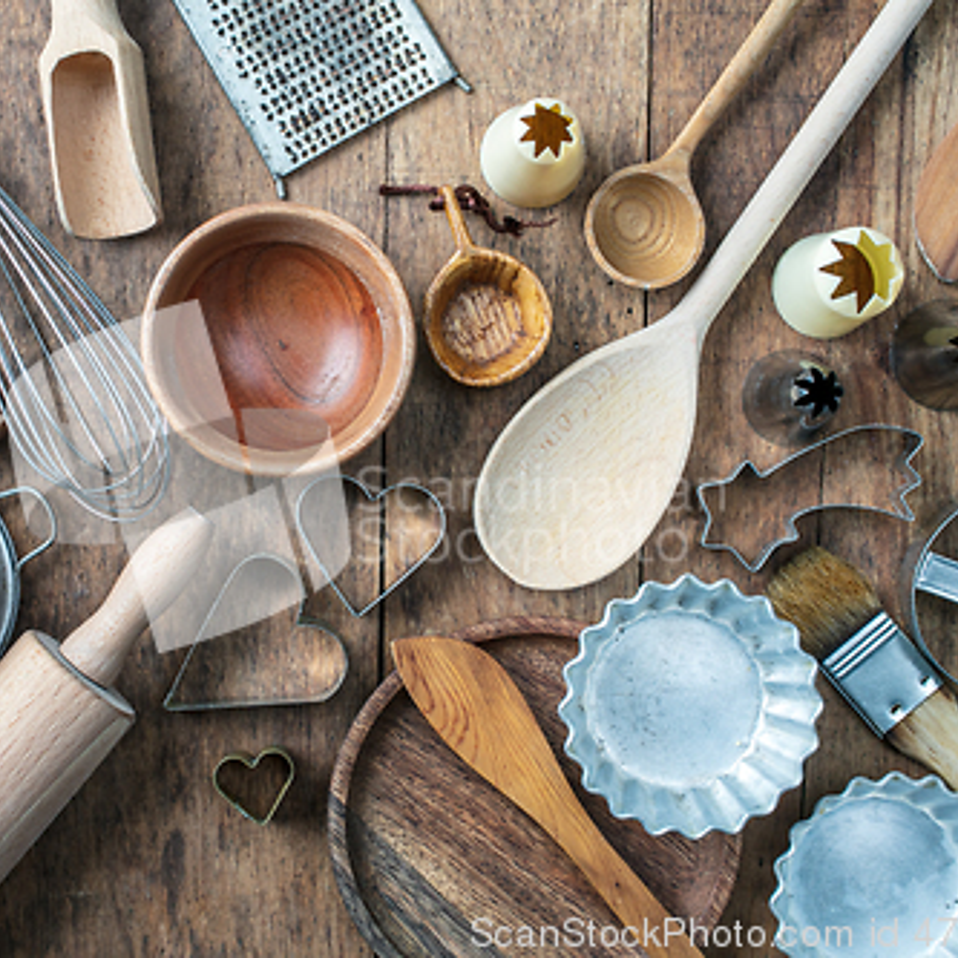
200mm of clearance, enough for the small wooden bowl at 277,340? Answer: yes
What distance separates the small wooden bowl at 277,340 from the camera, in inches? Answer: 16.1in
